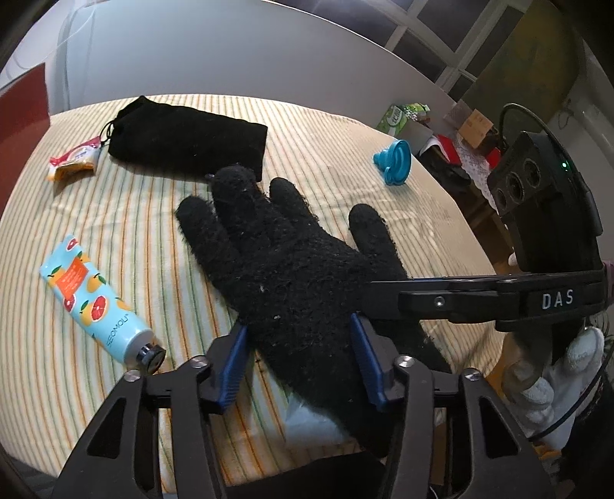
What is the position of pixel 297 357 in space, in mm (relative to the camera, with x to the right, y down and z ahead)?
(-2, 47, 101)

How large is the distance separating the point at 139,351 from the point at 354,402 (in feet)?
0.334

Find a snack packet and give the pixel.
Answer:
(75, 161)

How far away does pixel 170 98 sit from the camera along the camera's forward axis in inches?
8.93

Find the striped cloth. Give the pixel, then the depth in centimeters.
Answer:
(115, 214), 12.5 centimeters

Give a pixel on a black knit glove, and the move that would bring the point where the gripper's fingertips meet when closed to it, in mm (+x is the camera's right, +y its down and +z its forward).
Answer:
(292, 276), offset (-5, -24, -7)

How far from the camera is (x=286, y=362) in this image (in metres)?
0.102

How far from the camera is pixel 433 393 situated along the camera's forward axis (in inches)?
2.23

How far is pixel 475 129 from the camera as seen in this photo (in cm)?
76.9

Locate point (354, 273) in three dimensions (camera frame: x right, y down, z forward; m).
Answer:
(0.031, 0.011, 0.137)

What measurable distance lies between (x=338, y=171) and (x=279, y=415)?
234mm

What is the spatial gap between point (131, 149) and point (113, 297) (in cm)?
12.6

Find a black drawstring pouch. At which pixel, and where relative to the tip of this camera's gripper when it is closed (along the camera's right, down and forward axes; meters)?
(188,137), offset (-0.096, -0.134, 0.034)

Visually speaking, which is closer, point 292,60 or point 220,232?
point 220,232

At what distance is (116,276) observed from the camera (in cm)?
10.7

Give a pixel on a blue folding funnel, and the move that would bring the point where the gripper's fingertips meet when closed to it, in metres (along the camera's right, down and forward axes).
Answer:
(395,161), offset (0.125, -0.162, 0.153)

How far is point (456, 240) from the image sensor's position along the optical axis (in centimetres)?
28.7

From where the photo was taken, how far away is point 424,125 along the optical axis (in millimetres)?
752

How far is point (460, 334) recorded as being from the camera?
184 millimetres

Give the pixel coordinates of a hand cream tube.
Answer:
[96,303]

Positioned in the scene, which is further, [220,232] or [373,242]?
[373,242]

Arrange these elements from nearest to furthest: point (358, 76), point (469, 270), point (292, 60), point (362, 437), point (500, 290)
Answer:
1. point (500, 290)
2. point (362, 437)
3. point (469, 270)
4. point (292, 60)
5. point (358, 76)

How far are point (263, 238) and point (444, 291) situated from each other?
0.097 metres
